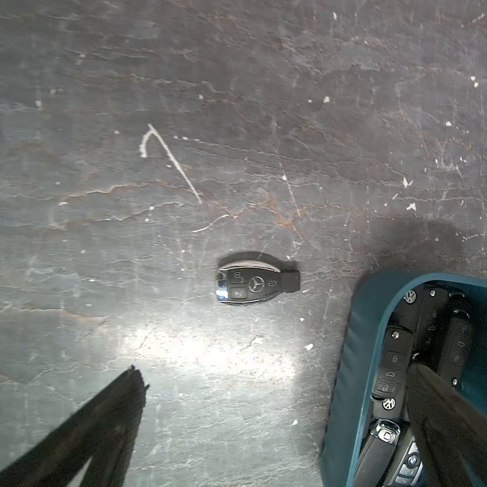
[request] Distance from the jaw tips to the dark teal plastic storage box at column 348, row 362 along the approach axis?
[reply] I'd say 11.0 centimetres.
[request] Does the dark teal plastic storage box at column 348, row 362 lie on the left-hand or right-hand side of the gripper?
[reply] Right.
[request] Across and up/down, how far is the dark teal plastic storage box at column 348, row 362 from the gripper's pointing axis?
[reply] Move 6.7 centimetres to the right and 12.3 centimetres down.
